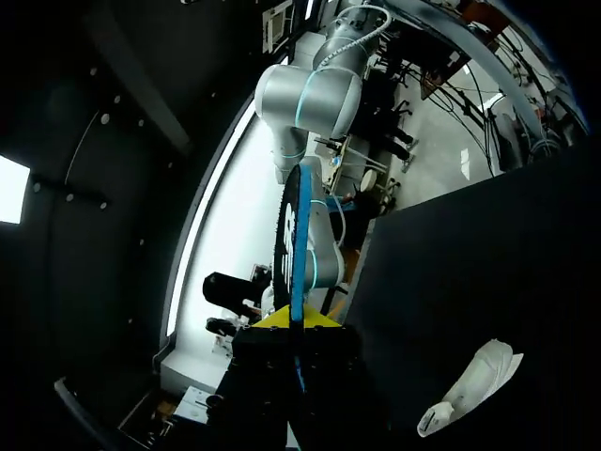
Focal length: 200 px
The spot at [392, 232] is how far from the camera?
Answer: 75.8 cm
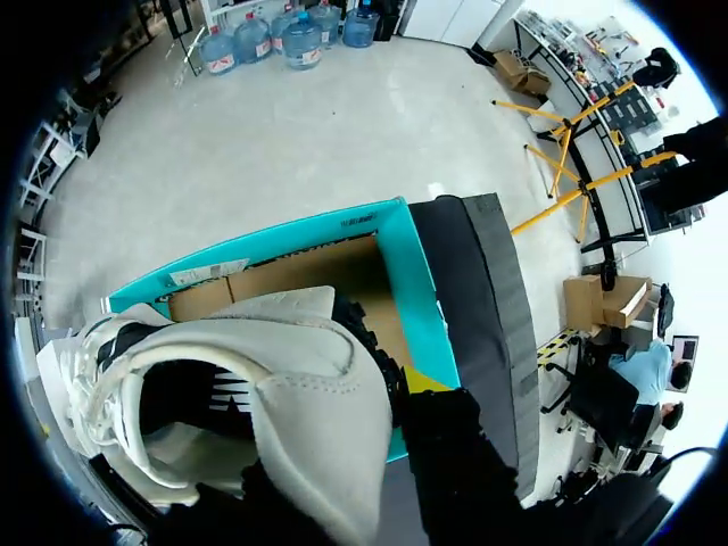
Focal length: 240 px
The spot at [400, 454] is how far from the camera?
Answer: 22.0 cm
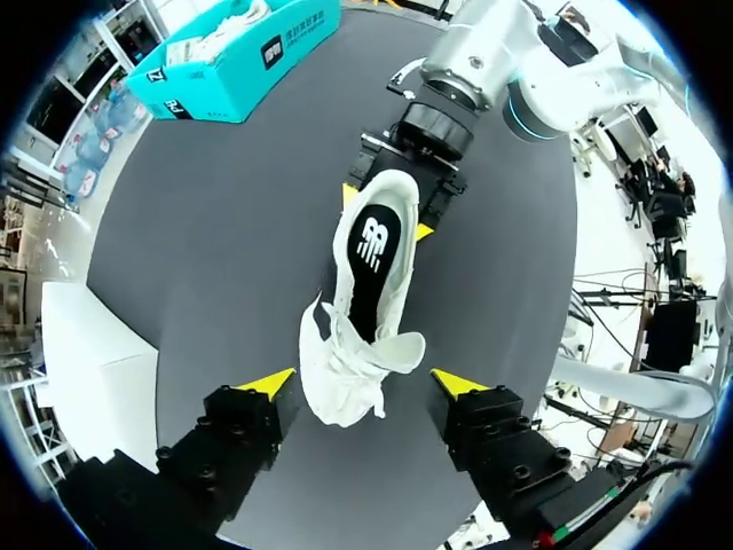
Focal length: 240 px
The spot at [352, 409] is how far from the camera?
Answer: 26.1 cm
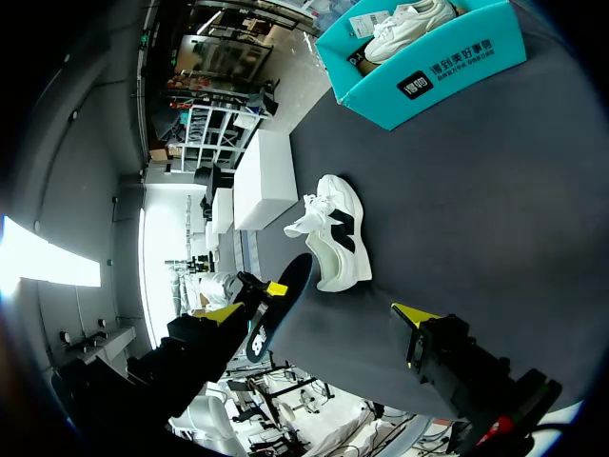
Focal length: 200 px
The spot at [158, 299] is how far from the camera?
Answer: 310.7 cm
